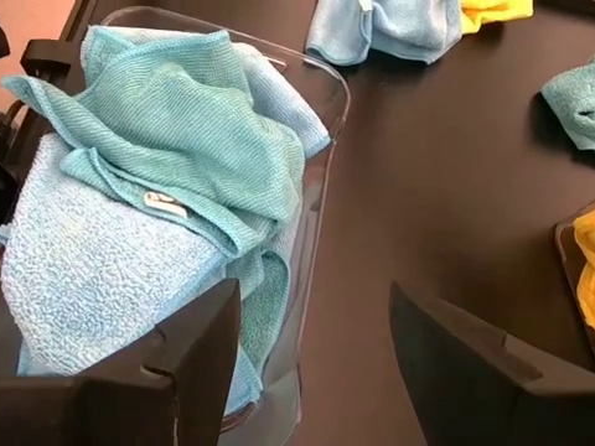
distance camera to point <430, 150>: 16.4 inches
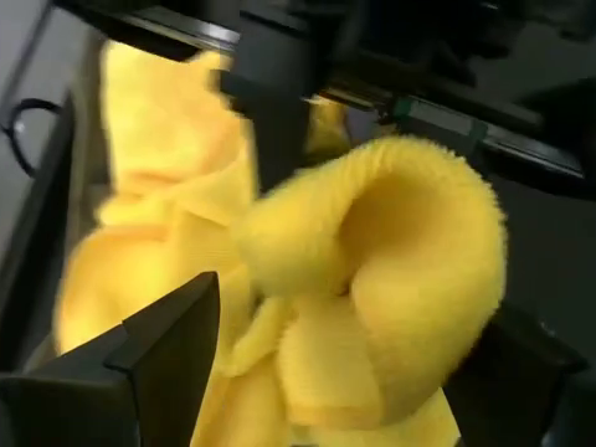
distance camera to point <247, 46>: 4.2 inches
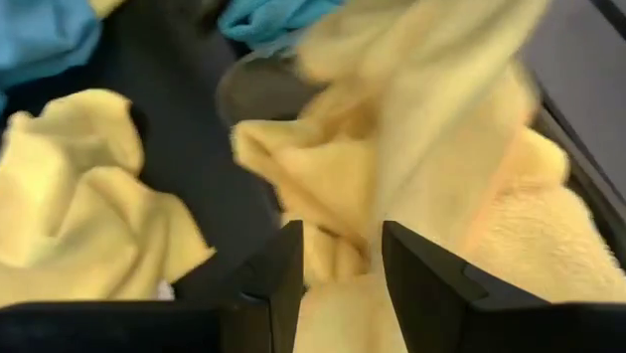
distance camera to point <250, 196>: 10.8 inches
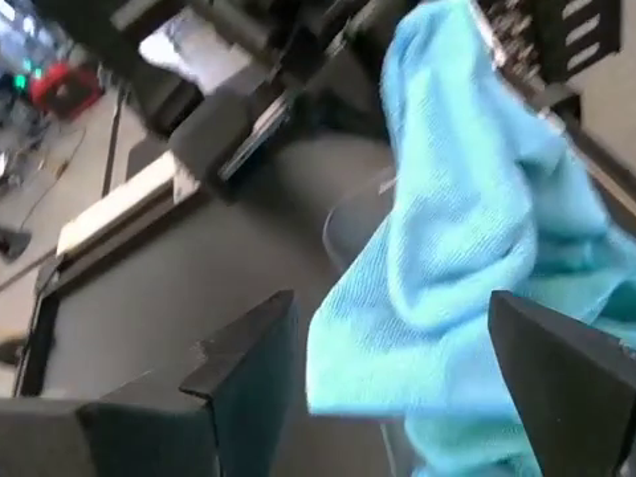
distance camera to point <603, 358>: 2.6 inches
